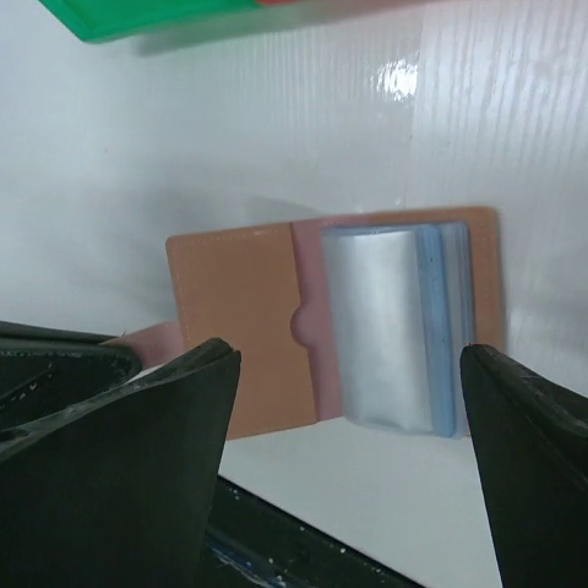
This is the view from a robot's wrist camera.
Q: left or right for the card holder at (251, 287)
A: From what I can see, left.
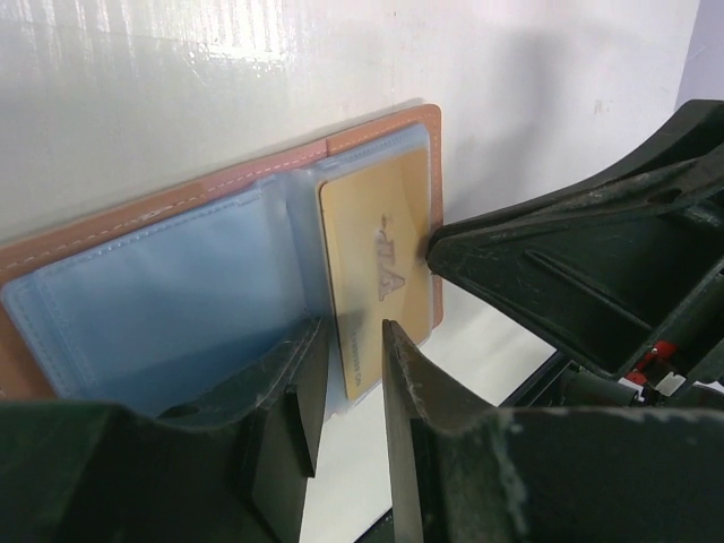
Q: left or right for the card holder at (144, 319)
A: From what I can see, left.
